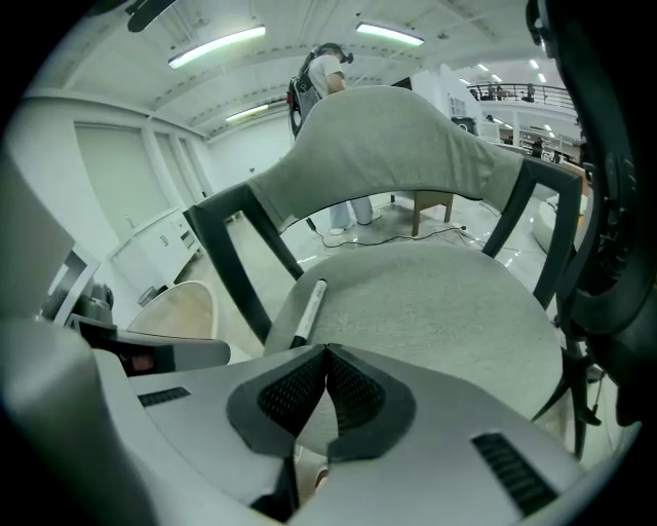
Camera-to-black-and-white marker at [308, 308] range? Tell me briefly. Roughly 21.0 cm from the viewpoint.
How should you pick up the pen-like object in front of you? Grip it gently around the middle
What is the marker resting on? The chair's seat
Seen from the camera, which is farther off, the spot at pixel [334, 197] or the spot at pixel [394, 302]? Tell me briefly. Probably the spot at pixel [334, 197].
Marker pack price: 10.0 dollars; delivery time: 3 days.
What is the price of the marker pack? 10.0 dollars
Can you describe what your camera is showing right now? A wide-angle view over a gripper shows a padded chair with a dark frame in a bright white room, with a pen-like object on it and a person standing behind it.
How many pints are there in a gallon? There are 8 pints in a gallon.
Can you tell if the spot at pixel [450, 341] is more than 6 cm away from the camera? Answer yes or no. Yes.
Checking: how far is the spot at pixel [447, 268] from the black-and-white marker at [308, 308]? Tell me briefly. Approximately 23.7 cm.
